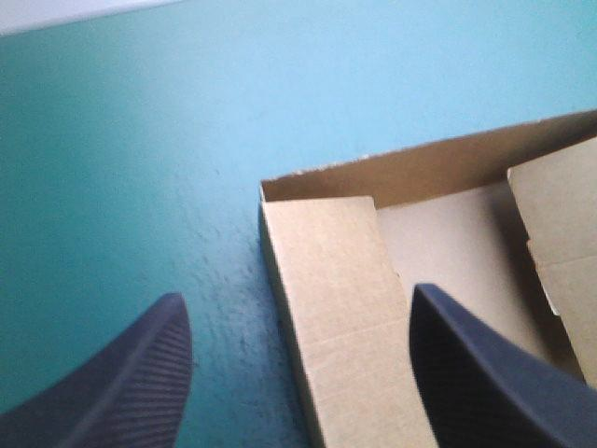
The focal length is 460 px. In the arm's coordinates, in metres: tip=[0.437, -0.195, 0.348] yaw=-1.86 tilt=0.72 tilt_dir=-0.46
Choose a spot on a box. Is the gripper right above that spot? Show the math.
Box: pixel (357, 231)
Spot straight below the gripper: (252, 355)
Offset right in the image ≈ 0.071 m
Offset up in the image ≈ 0.080 m
Image right, in the arm's axes = (cos(yaw), sin(yaw)) = (cos(-1.86), sin(-1.86)) = (-0.285, -0.958)
Image up, in the arm's axes = (-sin(yaw), cos(yaw)) = (0.958, -0.285)
Move = offset right × image right + offset up × image up = 0.071 × (-0.285, -0.958) + 0.080 × (0.958, -0.285) = (0.056, -0.091) m
Target = tip + move = (0.437, -0.195) + (0.056, -0.091) = (0.493, -0.286) m
Distance to move = √(0.056² + (-0.091)²) = 0.107 m
Lined up (within 0.02 m)? 0.107 ≥ 0.02, so no
